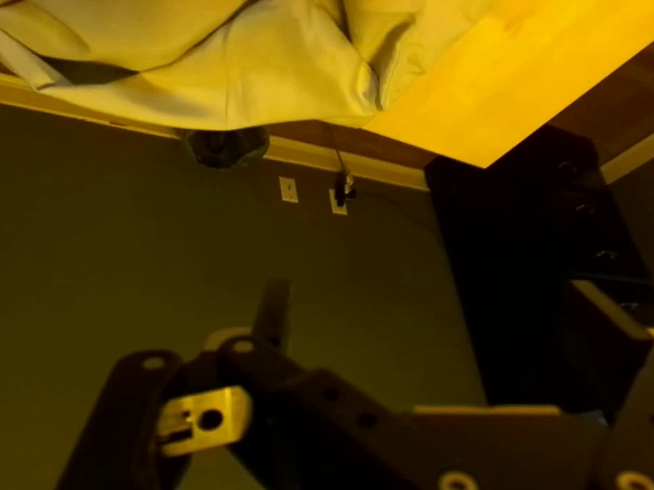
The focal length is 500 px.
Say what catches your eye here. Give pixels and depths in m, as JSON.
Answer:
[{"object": "cloth", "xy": [263, 67], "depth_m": 0.301}]

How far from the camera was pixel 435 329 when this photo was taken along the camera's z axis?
1.917m

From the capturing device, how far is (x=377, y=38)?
302 mm

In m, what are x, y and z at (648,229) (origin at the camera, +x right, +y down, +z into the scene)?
(1.472, -0.073, 2.288)

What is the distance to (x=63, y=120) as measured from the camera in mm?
1524

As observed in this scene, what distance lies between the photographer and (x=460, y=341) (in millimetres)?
1959

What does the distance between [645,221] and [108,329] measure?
2.293m

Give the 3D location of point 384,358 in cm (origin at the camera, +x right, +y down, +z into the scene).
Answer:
(20.1, 39.7, 174.3)

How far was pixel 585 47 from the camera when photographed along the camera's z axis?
358mm

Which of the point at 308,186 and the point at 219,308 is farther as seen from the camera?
the point at 308,186

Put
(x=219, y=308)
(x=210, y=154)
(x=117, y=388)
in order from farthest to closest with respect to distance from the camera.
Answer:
1. (x=210, y=154)
2. (x=219, y=308)
3. (x=117, y=388)

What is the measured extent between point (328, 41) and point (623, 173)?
2579 mm

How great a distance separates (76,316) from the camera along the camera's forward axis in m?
1.304

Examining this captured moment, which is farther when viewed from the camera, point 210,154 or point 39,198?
point 210,154

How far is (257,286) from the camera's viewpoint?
1.611 metres

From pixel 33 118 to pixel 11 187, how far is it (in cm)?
24.9

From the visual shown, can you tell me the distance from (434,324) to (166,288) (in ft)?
3.332

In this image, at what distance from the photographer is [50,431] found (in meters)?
1.182
